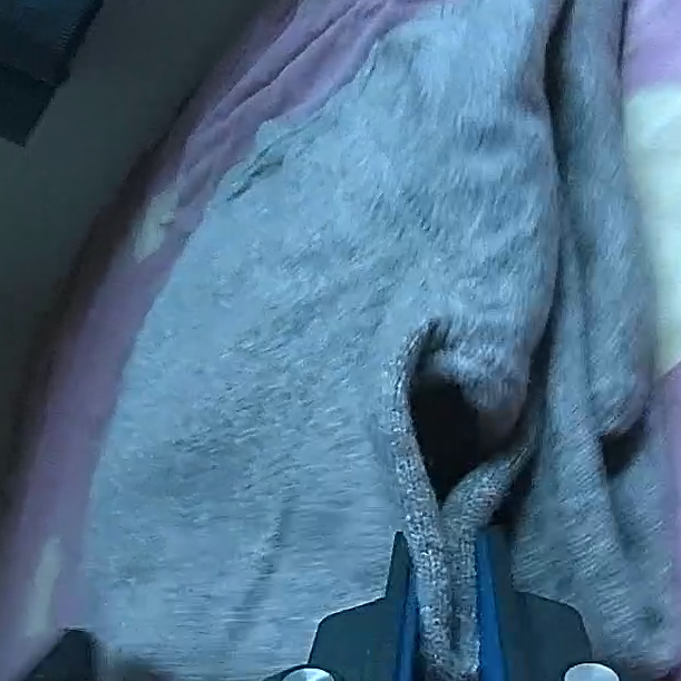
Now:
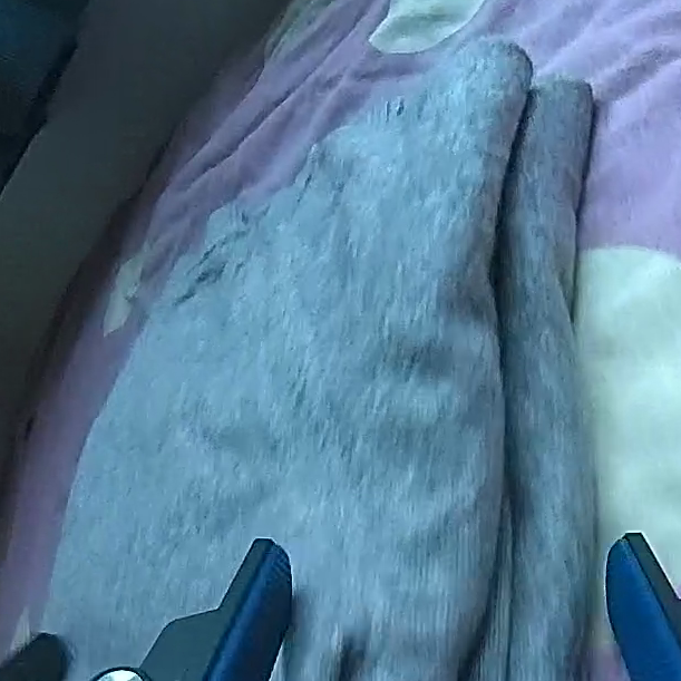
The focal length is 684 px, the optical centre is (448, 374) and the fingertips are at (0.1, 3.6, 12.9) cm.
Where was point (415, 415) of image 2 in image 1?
[483, 176]
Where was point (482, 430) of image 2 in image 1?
[538, 184]
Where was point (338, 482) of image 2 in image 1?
[419, 248]
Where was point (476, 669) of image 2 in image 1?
[549, 364]
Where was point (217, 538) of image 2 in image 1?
[296, 337]
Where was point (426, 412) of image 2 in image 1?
[492, 173]
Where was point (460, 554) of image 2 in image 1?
[525, 269]
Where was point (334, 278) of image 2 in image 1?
[410, 120]
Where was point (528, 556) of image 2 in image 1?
[598, 285]
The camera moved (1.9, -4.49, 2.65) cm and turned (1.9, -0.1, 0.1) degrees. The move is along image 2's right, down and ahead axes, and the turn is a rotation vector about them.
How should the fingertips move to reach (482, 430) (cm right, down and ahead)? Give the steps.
In image 1: (538, 184)
Lens distortion: small
Without the rotation = (538, 184) rotated by (-1.9, 0.1, -0.1) degrees = (538, 208)
Disparity in y = 208 - 430 = -222 px
Pixels from centre = 208 - 374 = -166 px
Depth = (focal length * move down - pixels from centre * move ahead) / disparity = (684 * (-4.49) - (-166) * 2.65) / (-222) = (-3071.16 - (-439.9)) / (-222) = -2631.26 / (-222) = 11.9 cm
Right of the camera = (x - centre x) * depth / focal length = (482 - 448) * 11.9 / 684 = 0.6 cm
Down from the camera = (y - centre y) * depth / focal length = (430 - 374) * 11.9 / 684 = 1.0 cm
Offset = (right, down, depth) - fingertips = (0.6, 1.0, 11.9) - (0.1, 3.6, 12.9) = (0.5, -2.6, -1.0) cm
Between the fingers? no
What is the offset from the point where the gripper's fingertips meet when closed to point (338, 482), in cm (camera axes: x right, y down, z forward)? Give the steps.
In image 1: (419, 248)
Lens distortion: small
Without the rotation = (419, 248) rotated by (-1.9, 0.1, -0.1) degrees = (420, 271)
Disparity in y = 271 - 482 = -211 px
Pixels from centre = 271 - 374 = -103 px
Depth = (focal length * move down - pixels from centre * move ahead) / disparity = (684 * (-4.49) - (-103) * 2.65) / (-211) = (-3071.16 - (-272.95)) / (-211) = -2798.21 / (-211) = 13.3 cm
Right of the camera = (x - centre x) * depth / focal length = (338 - 448) * 13.3 / 684 = -2.1 cm
Down from the camera = (y - centre y) * depth / focal length = (482 - 374) * 13.3 / 684 = 2.1 cm
Offset = (right, down, depth) - fingertips = (-2.1, 2.1, 13.3) - (0.1, 3.6, 12.9) = (-2.2, -1.5, 0.4) cm
Between the fingers? maybe
